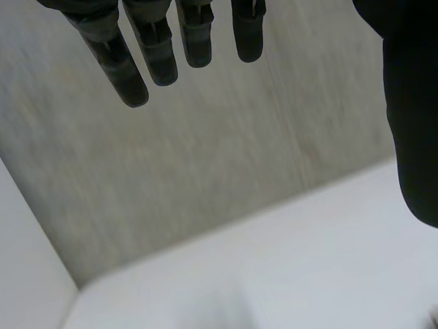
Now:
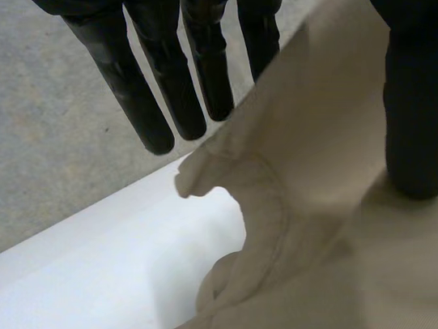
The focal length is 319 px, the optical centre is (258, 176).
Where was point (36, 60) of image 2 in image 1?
[177, 137]
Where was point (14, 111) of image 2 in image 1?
[157, 170]
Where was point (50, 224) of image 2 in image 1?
[166, 249]
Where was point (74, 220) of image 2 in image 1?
[184, 251]
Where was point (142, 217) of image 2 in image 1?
[238, 266]
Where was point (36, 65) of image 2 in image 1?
[177, 140]
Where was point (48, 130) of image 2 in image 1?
[176, 184]
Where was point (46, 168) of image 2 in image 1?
[170, 210]
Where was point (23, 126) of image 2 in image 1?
[161, 181]
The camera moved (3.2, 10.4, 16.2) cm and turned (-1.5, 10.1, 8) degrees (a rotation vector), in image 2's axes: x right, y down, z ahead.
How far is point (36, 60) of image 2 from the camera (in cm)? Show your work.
In image 1: (177, 137)
Lens distortion: small
With the camera's turn undone = (177, 137) rotated by (1.5, -10.1, -8) degrees = (108, 142)
Parallax in y = 142 - 60 = 82 px
Pixels from centre = 142 - 176 = -34 px
Depth = (focal length * move down - pixels from centre * move ahead) / parallax = (319 * 10.4 - (-34) * 16.2) / 82 = (3317.6 - (-550.8)) / 82 = 3868.4 / 82 = 47.2 cm
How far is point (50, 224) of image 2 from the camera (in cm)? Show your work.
In image 1: (166, 249)
Lens distortion: small
With the camera's turn undone = (166, 249) rotated by (1.5, -10.1, -8) degrees = (114, 262)
Parallax in x = 114 - 50 = 64 px
Pixels from centre = 114 - 258 = -144 px
Depth = (focal length * move right - pixels from centre * move ahead) / parallax = (319 * 3.2 - (-144) * 16.2) / 64 = (1020.8 - (-2332.8)) / 64 = 3353.6 / 64 = 52.4 cm
